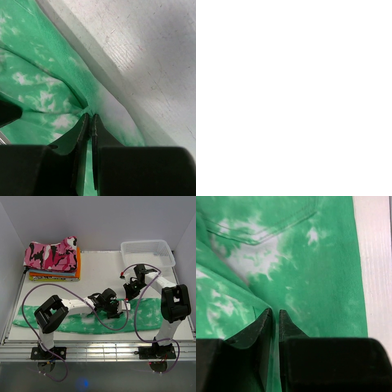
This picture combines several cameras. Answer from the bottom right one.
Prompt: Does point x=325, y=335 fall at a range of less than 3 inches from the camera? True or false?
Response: false

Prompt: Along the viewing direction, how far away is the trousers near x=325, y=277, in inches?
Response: 7.0 inches

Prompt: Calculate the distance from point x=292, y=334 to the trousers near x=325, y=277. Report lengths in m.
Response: 0.104 meters

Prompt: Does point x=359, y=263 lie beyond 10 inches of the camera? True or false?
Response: false

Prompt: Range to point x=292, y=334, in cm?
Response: 8.7 centimeters

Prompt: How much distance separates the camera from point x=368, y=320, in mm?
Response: 191 millimeters

